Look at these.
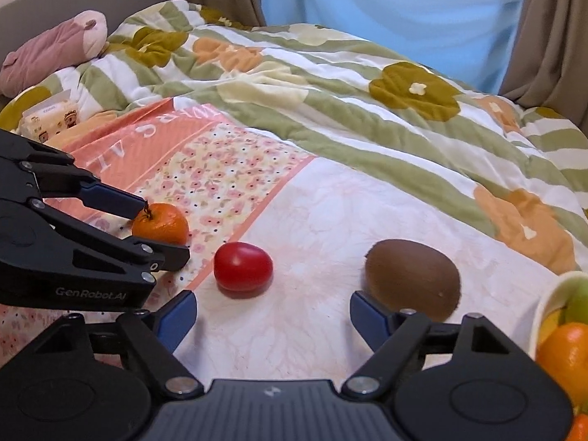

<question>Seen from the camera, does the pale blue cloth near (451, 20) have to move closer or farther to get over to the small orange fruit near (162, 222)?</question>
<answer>closer</answer>
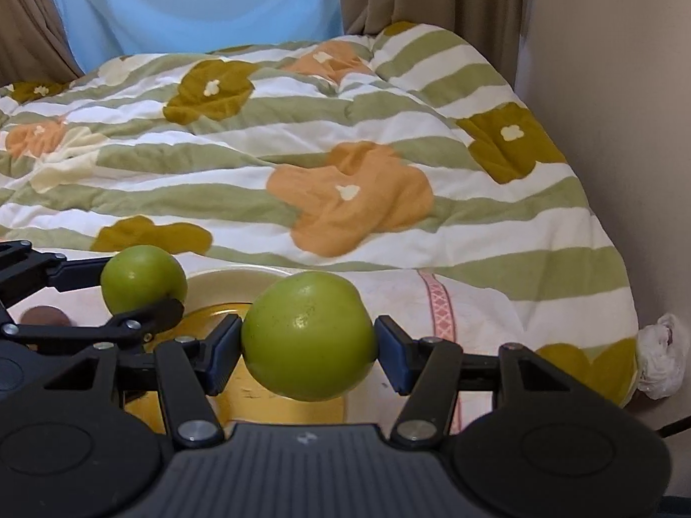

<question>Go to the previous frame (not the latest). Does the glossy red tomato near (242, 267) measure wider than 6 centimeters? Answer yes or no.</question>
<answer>no</answer>
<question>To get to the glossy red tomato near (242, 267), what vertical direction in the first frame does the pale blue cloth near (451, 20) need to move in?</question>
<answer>down</answer>
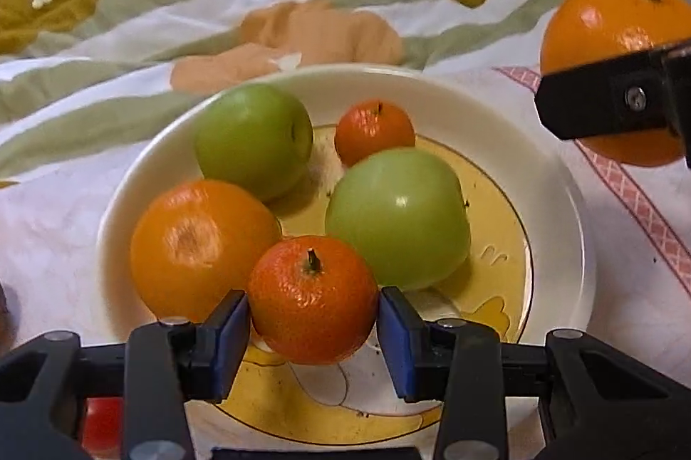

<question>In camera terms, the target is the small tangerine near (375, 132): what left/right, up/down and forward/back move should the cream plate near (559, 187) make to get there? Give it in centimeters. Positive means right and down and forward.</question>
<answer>(-7.6, -2.5, +2.8)</answer>
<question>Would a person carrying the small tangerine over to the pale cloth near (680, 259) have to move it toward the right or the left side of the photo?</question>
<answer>right</answer>
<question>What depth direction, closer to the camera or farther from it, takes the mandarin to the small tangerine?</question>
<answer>farther</answer>
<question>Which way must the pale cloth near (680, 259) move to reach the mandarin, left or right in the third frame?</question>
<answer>left</answer>
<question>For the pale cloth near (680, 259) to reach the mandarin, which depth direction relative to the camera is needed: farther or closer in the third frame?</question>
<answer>closer</answer>
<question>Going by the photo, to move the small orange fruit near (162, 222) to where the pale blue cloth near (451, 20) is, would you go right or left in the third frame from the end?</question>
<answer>right</answer>
